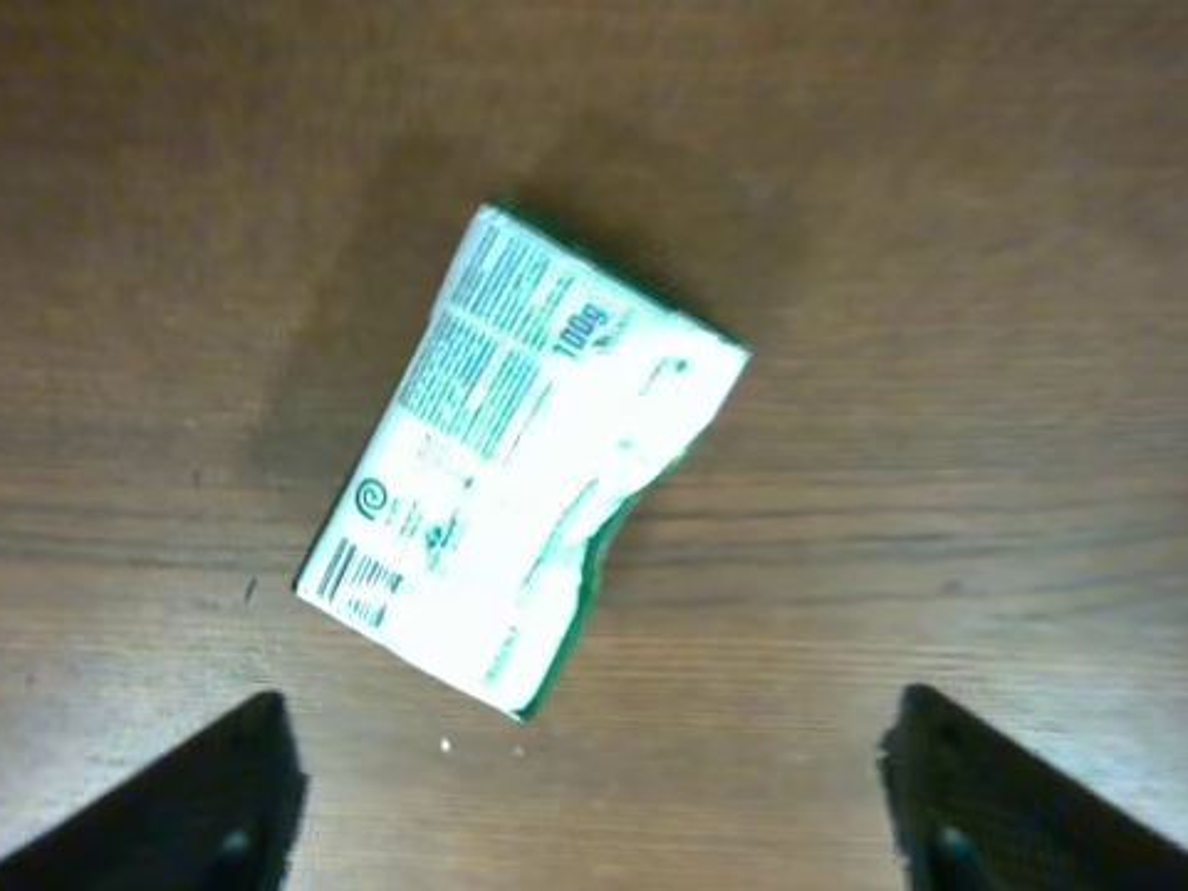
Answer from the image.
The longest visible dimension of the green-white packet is 0.08 meters.
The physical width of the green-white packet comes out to 0.05 meters.
